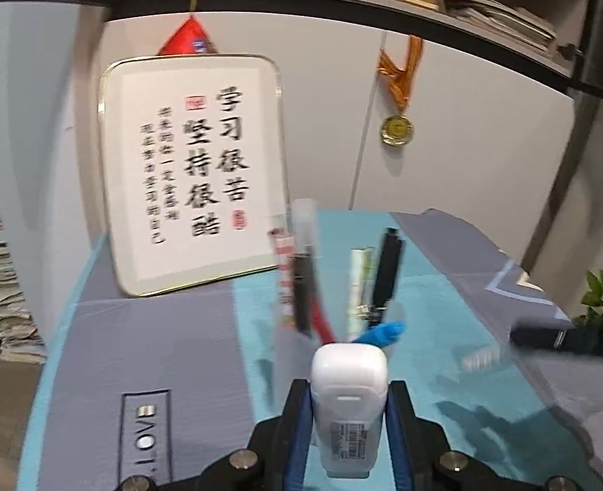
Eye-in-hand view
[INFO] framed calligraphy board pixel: column 192, row 175
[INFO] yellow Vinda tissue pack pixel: Yellow Vinda tissue pack not found
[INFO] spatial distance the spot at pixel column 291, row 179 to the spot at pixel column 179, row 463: 58.1 cm
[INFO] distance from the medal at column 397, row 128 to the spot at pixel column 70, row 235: 67.6 cm
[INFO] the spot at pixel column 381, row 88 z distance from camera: 63.2 cm
